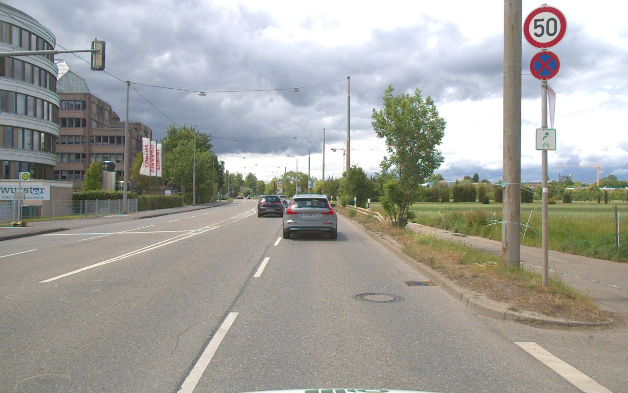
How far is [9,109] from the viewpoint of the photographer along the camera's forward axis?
2182 inches

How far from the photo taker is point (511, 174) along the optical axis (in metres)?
9.01

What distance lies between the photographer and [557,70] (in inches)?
296

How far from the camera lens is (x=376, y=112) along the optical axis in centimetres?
2026

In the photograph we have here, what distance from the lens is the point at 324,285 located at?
909 centimetres

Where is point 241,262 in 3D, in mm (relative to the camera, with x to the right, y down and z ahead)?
(-1770, 1498, 12005)

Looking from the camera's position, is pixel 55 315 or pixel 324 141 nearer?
pixel 55 315

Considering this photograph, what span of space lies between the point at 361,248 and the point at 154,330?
32.6ft

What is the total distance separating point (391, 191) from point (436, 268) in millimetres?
9330

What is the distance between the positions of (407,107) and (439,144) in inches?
72.7

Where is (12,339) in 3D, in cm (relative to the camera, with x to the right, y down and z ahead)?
(-324, 147, 558)

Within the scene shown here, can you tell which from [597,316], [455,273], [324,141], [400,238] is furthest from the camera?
[324,141]

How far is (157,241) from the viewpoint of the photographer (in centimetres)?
1768

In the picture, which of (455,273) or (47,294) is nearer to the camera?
(47,294)

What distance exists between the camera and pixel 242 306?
7416mm

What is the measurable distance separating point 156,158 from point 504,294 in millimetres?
59954

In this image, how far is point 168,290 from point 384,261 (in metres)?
5.69

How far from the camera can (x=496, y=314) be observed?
6.93 m

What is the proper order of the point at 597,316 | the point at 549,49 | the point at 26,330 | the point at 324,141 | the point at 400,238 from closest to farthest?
the point at 26,330 → the point at 597,316 → the point at 549,49 → the point at 400,238 → the point at 324,141

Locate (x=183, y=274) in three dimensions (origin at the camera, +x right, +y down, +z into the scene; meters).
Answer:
(-2.58, 1.48, 10.10)

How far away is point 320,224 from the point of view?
16666 mm

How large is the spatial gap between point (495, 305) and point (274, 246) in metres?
9.27

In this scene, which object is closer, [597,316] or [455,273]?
[597,316]
